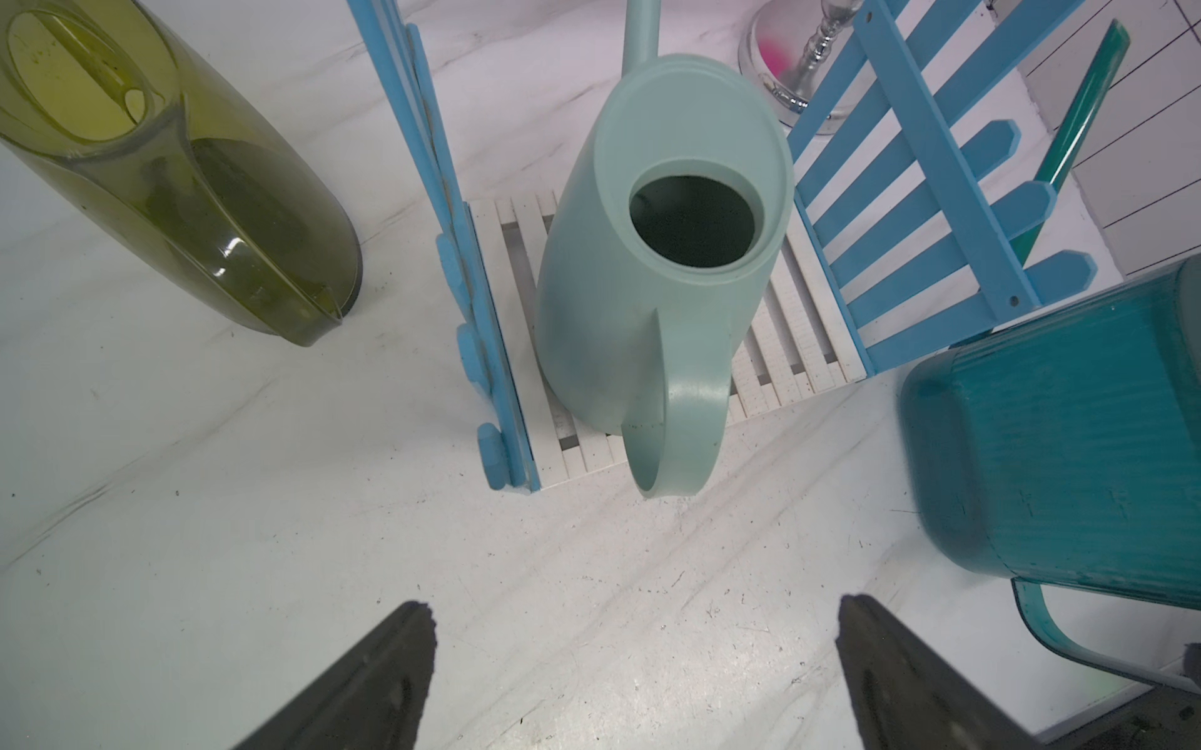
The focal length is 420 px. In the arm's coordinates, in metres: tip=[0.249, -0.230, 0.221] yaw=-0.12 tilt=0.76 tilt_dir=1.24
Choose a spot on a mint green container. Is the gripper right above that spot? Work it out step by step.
Mint green container: pixel (651, 260)
Going straight down, the gripper lands at: (554, 537)
Error right in the picture ≈ 0.020 m
Error up in the picture ≈ 0.097 m
Picture right, in the arm's axes = (cos(yaw), sin(yaw)) = (cos(-0.12), sin(-0.12)) = (0.993, -0.120)
Picture up, in the arm's axes = (-sin(yaw), cos(yaw)) = (0.120, 0.993)
Move = error right × picture right + error up × picture up = 0.020 × (0.993, -0.120) + 0.097 × (0.120, 0.993) = (0.032, 0.094) m
New position = tip + move = (0.249, -0.230) + (0.032, 0.094) = (0.281, -0.136) m
Distance to move = √(0.032² + 0.094²) = 0.099 m
Lined up (within 0.02 m)? 0.099 ≥ 0.02, so no
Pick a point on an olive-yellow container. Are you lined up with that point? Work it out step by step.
Olive-yellow container: pixel (196, 195)
Going straight down, the gripper lands at: (554, 537)
Error right in the picture ≈ -0.163 m
Error up in the picture ≈ 0.139 m
Picture right, in the arm's axes = (cos(yaw), sin(yaw)) = (cos(-0.12), sin(-0.12)) = (0.993, -0.120)
Picture up, in the arm's axes = (-sin(yaw), cos(yaw)) = (0.120, 0.993)
Move = error right × picture right + error up × picture up = -0.163 × (0.993, -0.120) + 0.139 × (0.120, 0.993) = (-0.145, 0.158) m
New position = tip + move = (0.249, -0.230) + (-0.145, 0.158) = (0.104, -0.072) m
Distance to move = √((-0.145)² + 0.158²) = 0.214 m
Lined up (within 0.02 m)? 0.214 ≥ 0.02, so no
